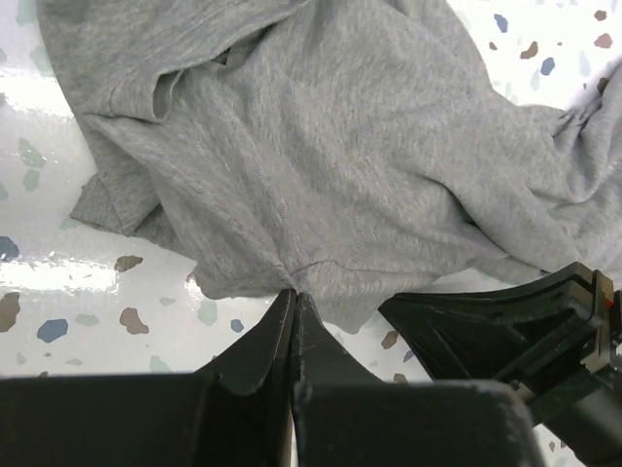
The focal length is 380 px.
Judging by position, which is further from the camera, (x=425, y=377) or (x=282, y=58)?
(x=425, y=377)

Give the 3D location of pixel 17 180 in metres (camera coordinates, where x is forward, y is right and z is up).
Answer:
(0.191, -0.153, 0.029)

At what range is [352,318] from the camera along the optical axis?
9.15 inches

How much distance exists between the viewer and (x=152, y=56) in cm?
18.6

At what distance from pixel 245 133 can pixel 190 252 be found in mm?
68

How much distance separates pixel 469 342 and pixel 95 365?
0.219 metres

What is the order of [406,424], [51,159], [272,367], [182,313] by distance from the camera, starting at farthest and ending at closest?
1. [182,313]
2. [51,159]
3. [272,367]
4. [406,424]

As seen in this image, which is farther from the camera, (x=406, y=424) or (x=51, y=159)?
(x=51, y=159)

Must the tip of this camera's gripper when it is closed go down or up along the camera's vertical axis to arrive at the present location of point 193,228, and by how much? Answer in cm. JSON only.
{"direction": "up", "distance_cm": 2.9}

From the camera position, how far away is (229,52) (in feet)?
0.669

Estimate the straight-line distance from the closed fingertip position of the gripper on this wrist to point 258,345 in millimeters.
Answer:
58

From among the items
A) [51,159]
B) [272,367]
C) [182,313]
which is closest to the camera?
[272,367]

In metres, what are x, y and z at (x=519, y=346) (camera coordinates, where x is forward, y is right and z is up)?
(0.197, 0.106, -0.058)

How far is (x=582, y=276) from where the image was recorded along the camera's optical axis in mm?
196

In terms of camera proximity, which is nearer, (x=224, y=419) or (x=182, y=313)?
(x=224, y=419)

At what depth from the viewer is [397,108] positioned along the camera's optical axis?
229 mm

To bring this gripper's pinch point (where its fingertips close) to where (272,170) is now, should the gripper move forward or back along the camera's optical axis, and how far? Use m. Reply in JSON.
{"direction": "forward", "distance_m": 0.057}

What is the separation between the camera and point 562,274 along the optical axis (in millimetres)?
207

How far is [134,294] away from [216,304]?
4.7cm

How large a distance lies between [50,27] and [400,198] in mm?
201

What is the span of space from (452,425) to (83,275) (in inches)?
8.95

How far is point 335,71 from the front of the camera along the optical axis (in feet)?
0.710

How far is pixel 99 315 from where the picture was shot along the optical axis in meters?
0.215

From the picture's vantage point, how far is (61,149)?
19.6 centimetres

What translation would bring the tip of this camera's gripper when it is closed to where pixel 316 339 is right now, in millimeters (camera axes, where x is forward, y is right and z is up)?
(-53, 8, -1)

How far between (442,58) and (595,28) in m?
0.179

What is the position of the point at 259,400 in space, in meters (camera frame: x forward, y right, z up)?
(0.049, -0.008, -0.021)
